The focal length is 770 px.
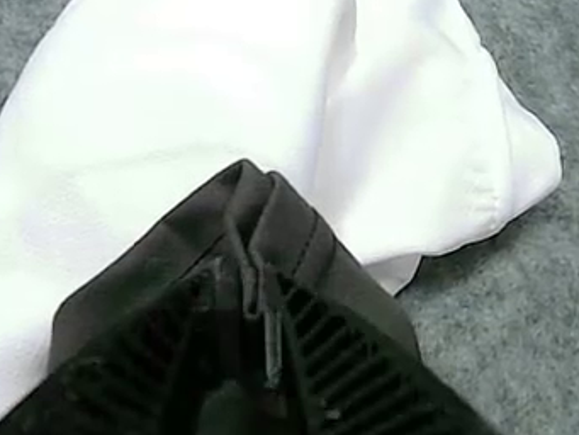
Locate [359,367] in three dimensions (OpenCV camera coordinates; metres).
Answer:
(0.009, 0.020, 0.105)

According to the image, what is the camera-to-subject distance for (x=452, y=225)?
22.1 centimetres

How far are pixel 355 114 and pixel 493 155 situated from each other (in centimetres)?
4.3

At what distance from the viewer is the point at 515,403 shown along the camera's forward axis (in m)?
0.220

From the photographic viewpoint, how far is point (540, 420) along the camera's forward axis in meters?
0.219

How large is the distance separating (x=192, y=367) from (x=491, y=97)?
157 mm

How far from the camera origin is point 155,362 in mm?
107

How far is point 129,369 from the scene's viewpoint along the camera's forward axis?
4.14 inches

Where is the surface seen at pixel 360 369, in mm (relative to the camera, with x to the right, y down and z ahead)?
(9, 20, 104)

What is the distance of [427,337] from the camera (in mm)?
224

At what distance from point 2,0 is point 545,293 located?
194mm

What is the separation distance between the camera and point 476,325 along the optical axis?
227 millimetres

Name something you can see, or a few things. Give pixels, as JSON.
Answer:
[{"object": "crumpled white shirt", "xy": [247, 51]}, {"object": "dark olive cotton shirt", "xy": [301, 240]}]

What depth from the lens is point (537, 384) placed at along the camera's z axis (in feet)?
0.729

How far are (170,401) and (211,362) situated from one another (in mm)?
19
